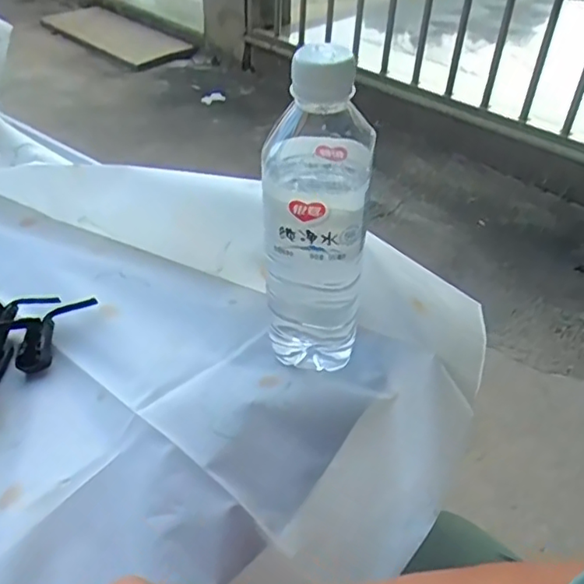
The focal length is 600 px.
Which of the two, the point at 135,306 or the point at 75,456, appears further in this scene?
the point at 135,306

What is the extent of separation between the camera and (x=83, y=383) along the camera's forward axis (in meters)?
0.41

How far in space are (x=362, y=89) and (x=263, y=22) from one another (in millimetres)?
495

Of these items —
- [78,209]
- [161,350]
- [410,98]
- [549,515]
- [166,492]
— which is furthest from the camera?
[410,98]

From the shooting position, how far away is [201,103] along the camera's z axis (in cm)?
206.2

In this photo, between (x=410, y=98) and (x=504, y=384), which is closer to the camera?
(x=504, y=384)

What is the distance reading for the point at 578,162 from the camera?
1.62 metres

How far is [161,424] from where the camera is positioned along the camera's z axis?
36.9 cm

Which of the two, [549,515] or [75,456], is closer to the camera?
[75,456]

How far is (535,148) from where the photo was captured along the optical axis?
5.609ft

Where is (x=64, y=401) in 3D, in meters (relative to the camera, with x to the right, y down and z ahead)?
(-0.152, 0.073, 0.400)

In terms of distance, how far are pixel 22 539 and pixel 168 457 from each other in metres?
0.09

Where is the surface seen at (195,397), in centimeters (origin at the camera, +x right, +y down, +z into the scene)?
(-6.3, 6.9, 39.1)

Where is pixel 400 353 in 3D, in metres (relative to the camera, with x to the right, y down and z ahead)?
(0.073, 0.041, 0.405)

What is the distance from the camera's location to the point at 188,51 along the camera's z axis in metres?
2.42

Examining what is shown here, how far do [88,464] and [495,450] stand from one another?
78.3 centimetres

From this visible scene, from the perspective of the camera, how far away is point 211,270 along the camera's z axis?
48.6cm

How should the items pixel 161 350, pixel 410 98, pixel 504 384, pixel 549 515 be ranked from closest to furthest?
pixel 161 350 < pixel 549 515 < pixel 504 384 < pixel 410 98

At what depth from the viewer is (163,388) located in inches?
15.61

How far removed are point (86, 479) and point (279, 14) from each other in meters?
2.20

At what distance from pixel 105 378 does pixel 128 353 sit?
1.02 inches

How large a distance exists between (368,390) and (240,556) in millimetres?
139

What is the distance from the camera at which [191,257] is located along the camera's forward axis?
19.33 inches
